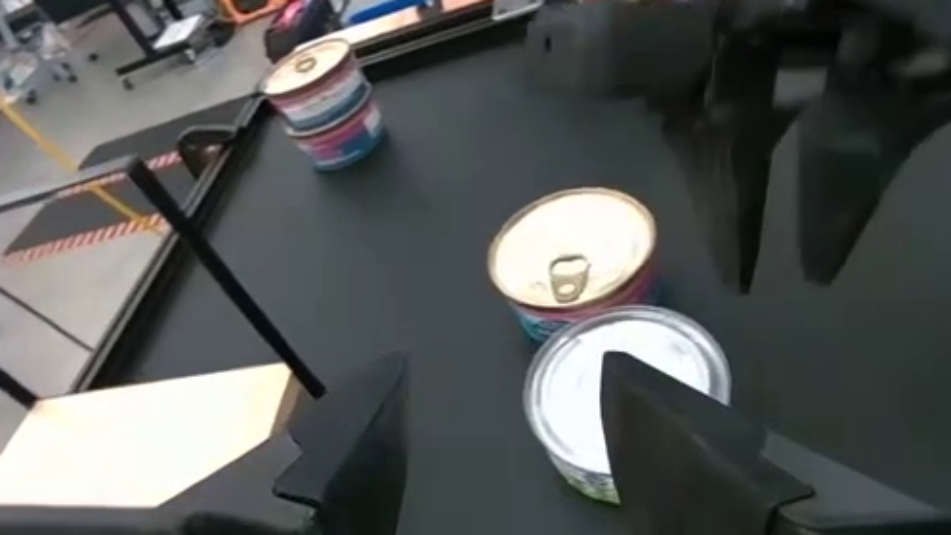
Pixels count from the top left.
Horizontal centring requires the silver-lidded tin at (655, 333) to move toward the left.
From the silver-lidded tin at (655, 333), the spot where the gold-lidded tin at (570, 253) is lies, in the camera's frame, 0.030 m to the left, 0.038 m up and 0.043 m forward.
